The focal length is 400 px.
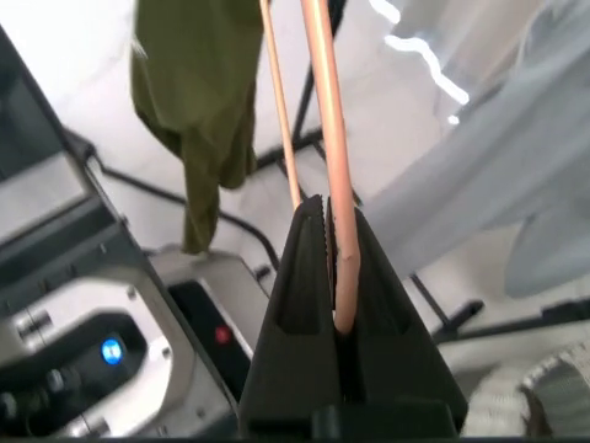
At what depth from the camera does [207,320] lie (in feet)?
2.651

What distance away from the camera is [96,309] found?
0.346m

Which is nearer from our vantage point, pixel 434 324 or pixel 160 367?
pixel 160 367

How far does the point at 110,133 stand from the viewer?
117.3 centimetres

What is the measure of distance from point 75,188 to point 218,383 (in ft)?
0.724

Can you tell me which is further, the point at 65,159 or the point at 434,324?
the point at 434,324

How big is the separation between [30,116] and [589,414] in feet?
3.676

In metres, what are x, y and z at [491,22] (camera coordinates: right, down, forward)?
(0.616, -0.624, 1.238)

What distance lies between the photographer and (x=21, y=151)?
0.373 m

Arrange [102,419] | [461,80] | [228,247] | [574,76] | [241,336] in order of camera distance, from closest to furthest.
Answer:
1. [102,419]
2. [574,76]
3. [241,336]
4. [228,247]
5. [461,80]

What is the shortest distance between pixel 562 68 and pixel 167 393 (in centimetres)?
46.3

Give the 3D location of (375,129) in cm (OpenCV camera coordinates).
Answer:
(27.8, -31.7, 137.2)

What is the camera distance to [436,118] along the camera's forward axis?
1430mm

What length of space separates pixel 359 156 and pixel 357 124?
0.416 ft

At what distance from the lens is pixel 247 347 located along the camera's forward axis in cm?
79.5

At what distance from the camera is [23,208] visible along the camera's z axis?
0.355m

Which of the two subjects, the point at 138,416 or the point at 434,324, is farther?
the point at 434,324

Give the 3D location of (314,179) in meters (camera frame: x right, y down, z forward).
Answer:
(0.061, -0.134, 1.252)

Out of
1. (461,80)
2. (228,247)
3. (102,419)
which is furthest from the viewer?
(461,80)

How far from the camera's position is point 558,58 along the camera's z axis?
37.1 cm

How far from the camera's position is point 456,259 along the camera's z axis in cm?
123.1

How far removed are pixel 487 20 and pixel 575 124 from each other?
103.1 cm

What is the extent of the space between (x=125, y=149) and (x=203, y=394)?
0.992 meters
